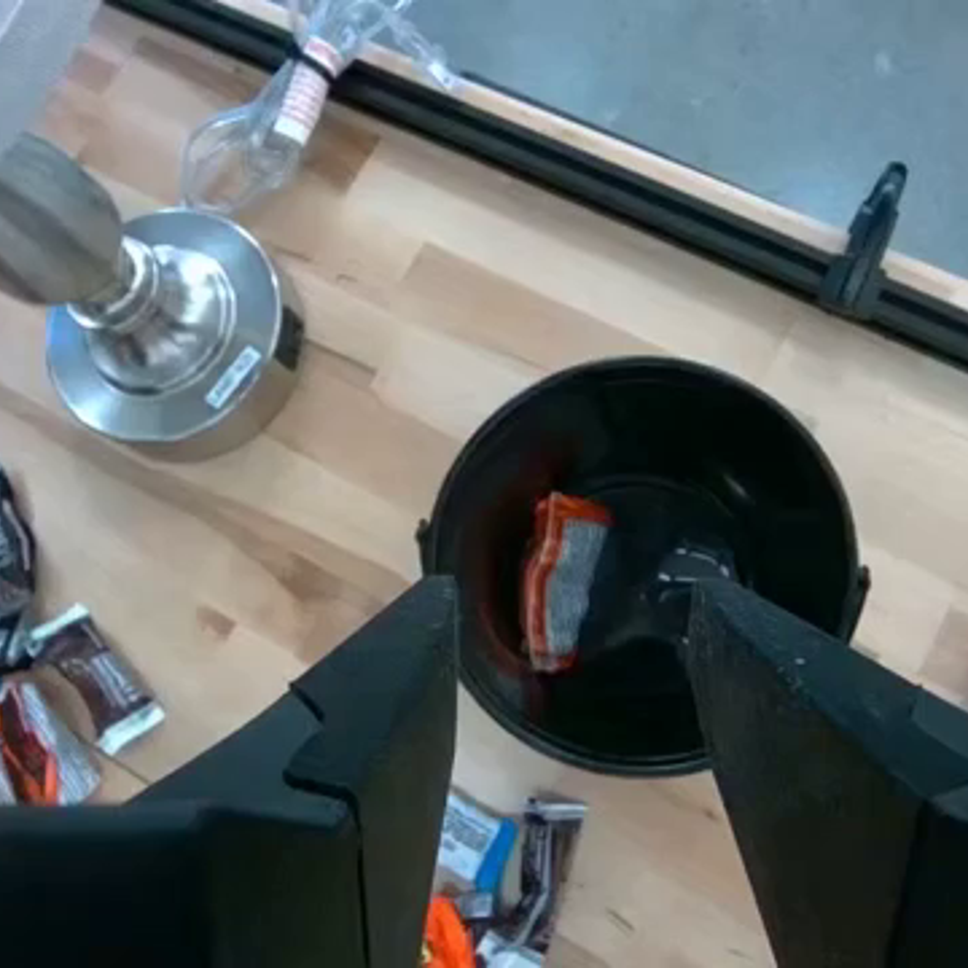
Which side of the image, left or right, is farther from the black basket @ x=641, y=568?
left
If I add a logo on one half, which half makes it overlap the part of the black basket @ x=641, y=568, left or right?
right
